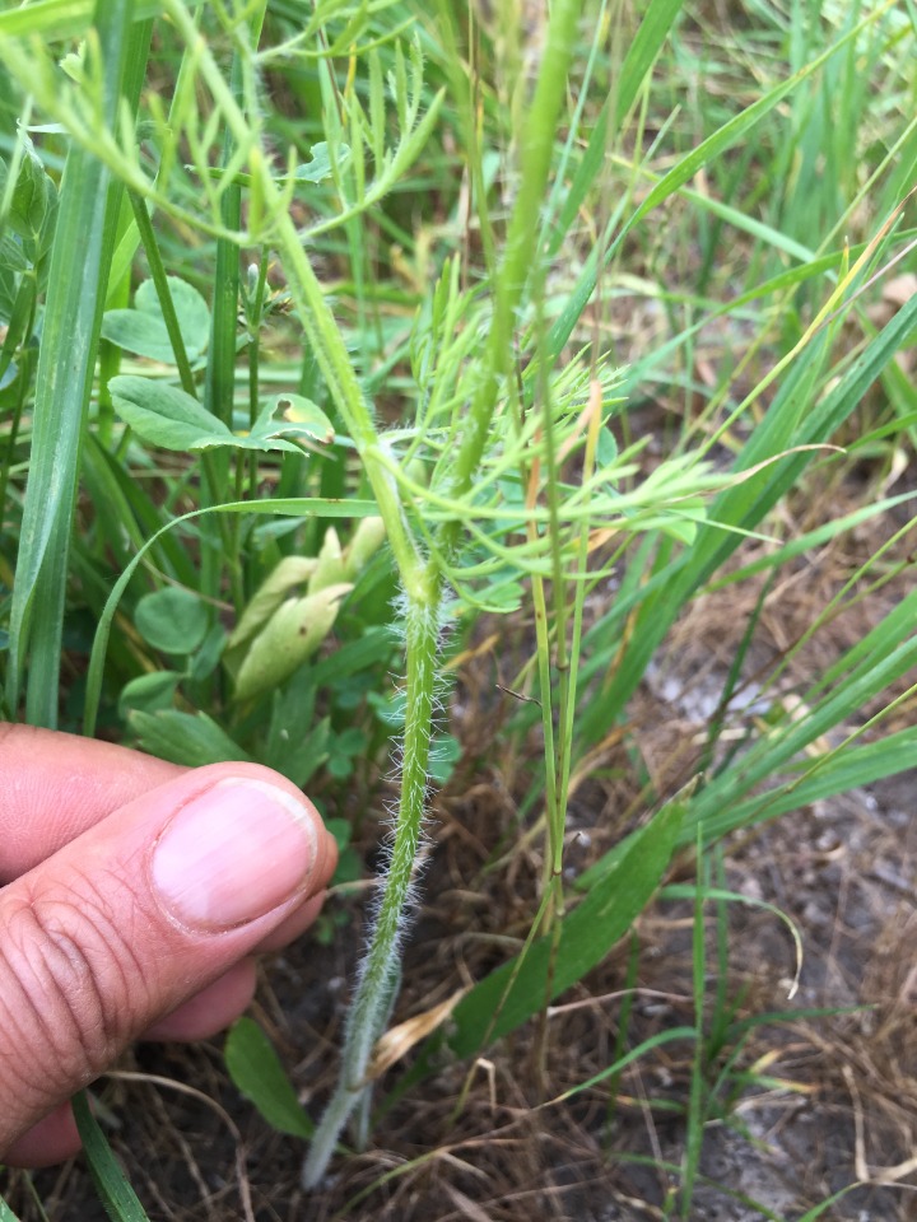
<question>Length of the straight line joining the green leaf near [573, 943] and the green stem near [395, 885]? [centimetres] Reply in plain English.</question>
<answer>The vector from the green leaf near [573, 943] to the green stem near [395, 885] has a length of 3.1 centimeters.</answer>
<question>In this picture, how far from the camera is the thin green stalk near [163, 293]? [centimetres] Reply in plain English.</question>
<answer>The camera sees the thin green stalk near [163, 293] at a depth of 15.9 centimeters.</answer>
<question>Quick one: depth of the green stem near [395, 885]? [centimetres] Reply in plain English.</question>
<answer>In camera coordinates, the green stem near [395, 885] has a depth of 15.8 centimeters.</answer>
